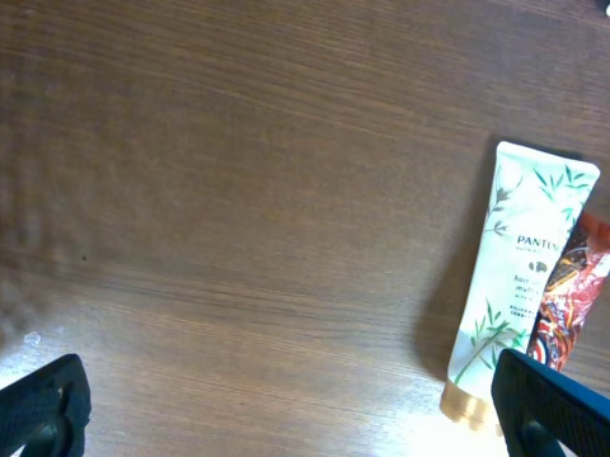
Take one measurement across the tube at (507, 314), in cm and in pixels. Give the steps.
Real size ≈ 21.1 cm
Edges: (478, 429), (550, 154)
Apparent size = √((550 - 478)² + (429 - 154)²) = 284 px
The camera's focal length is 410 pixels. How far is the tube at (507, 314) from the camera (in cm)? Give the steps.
Distance from the camera = focal length × real size / apparent size = 410 × 21.1 / 284 = 30.5 cm
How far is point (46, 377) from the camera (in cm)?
8.2
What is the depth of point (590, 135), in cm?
31.0
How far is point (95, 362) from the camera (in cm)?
34.7
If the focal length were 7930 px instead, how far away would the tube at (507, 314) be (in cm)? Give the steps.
Distance from the camera = focal length × real size / apparent size = 7930 × 21.1 / 284 = 589.2 cm
